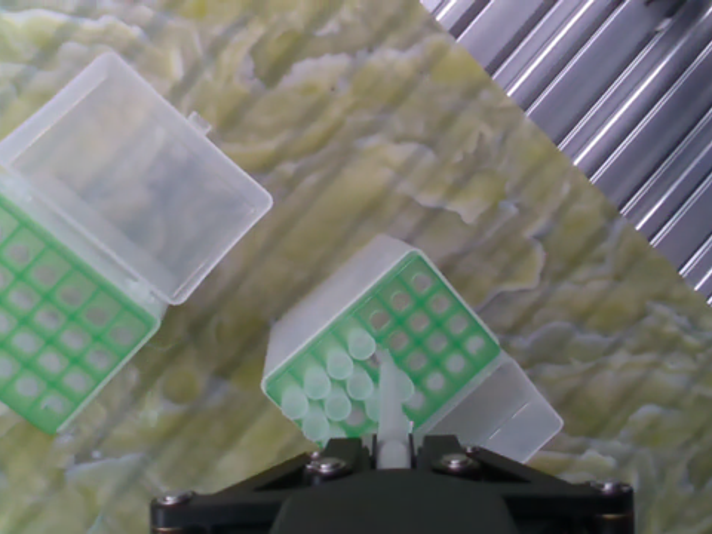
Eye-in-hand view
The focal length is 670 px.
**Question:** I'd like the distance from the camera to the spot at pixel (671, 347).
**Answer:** 57.3 cm.

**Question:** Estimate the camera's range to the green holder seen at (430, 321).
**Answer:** 40.1 cm.

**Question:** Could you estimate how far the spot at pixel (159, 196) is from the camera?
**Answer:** 50.0 cm.

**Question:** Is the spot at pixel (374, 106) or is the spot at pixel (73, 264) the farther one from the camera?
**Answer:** The spot at pixel (374, 106).

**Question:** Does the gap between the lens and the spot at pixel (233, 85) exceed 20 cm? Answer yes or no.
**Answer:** Yes.

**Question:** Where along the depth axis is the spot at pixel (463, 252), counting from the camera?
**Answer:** 53.6 cm.

